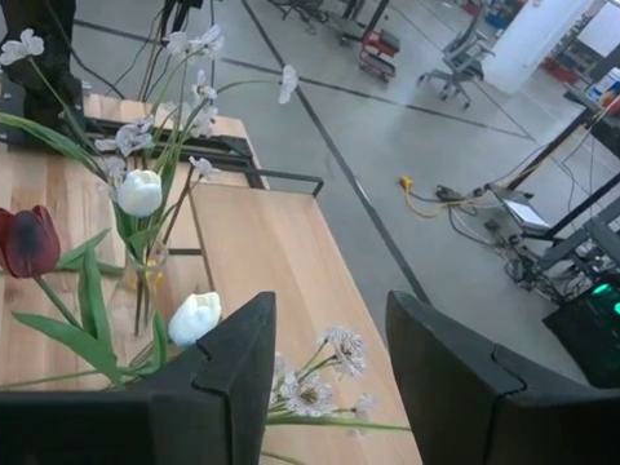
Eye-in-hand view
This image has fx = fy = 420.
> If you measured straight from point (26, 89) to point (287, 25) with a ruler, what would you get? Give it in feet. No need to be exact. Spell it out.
thirteen feet
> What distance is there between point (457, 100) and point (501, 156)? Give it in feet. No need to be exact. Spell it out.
three feet
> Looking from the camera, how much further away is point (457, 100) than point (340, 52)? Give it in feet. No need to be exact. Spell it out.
two feet
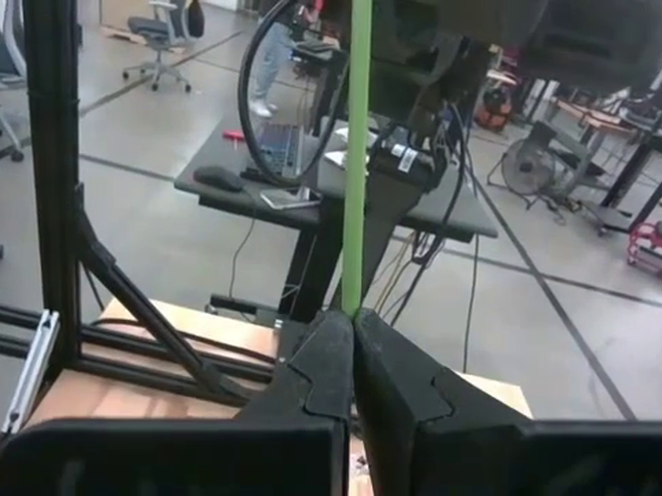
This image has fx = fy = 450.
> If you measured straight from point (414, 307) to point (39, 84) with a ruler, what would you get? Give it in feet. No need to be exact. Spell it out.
seven feet
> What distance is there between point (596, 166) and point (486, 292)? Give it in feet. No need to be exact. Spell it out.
nine feet
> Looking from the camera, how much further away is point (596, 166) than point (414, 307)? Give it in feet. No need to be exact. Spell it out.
seven feet
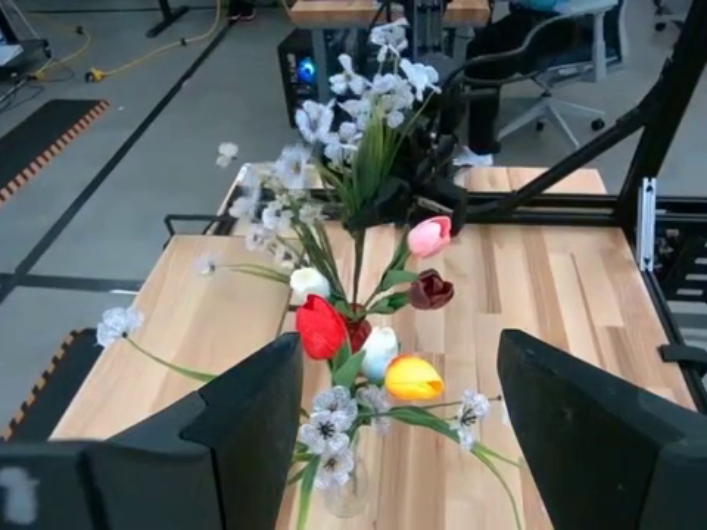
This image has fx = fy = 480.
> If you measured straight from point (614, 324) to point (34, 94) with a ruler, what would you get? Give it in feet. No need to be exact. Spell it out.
thirteen feet
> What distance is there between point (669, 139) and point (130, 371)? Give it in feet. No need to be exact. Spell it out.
three feet
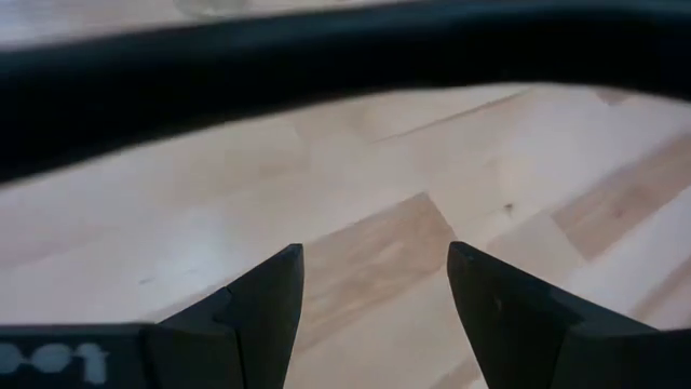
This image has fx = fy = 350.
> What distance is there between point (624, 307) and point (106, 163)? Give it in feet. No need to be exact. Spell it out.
one foot
